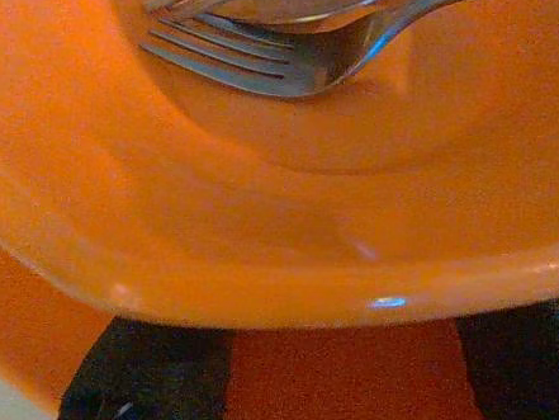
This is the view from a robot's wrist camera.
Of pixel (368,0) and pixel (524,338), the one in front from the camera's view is pixel (524,338).
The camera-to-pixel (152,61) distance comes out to 4 inches.
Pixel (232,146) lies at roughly 4 inches from the camera.
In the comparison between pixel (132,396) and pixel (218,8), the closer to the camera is pixel (132,396).
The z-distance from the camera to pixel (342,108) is 4 inches.
